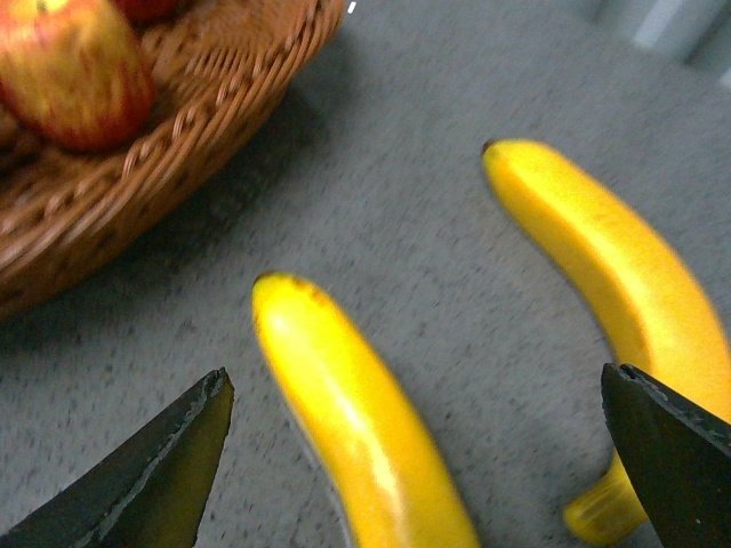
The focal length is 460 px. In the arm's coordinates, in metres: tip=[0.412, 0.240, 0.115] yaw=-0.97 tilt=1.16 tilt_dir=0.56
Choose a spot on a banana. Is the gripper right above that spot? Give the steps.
Banana: pixel (371, 442)
Going straight down, the gripper lands at: (375, 448)
Gap right in the image: about -0.001 m
Gap up in the image: about 0.002 m
Image right, in the arm's axes = (cos(yaw), sin(yaw)) = (cos(-0.97), sin(-0.97)) = (0.565, -0.825)
Image up, in the arm's axes = (-sin(yaw), cos(yaw)) = (0.825, 0.565)
Move = gap right * image right + gap up * image up = -0.001 * (0.565, -0.825) + 0.002 * (0.825, 0.565) = (0.001, 0.002) m
Goal = tip + move = (0.412, 0.240) + (0.001, 0.002) = (0.413, 0.242) m
Length of the move = sqrt(0.001^2 + 0.002^2) = 0.002 m
Lined up (within 0.02 m)? 0.002 < 0.02, so yes
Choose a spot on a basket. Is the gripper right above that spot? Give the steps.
Basket: pixel (226, 57)
Going straight down, the gripper lands at: (375, 448)
Gap right in the image: about -0.091 m
Gap up in the image: about 0.231 m
Image right, in the arm's axes = (cos(yaw), sin(yaw)) = (cos(-0.97), sin(-0.97)) = (0.565, -0.825)
Image up, in the arm's axes = (-sin(yaw), cos(yaw)) = (0.825, 0.565)
Move = gap right * image right + gap up * image up = -0.091 * (0.565, -0.825) + 0.231 * (0.825, 0.565) = (0.139, 0.206) m
Goal = tip + move = (0.412, 0.240) + (0.139, 0.206) = (0.551, 0.446) m
Length of the move = sqrt(0.139^2 + 0.206^2) = 0.249 m
Lined up (within 0.02 m)? 0.249 >= 0.02, so no
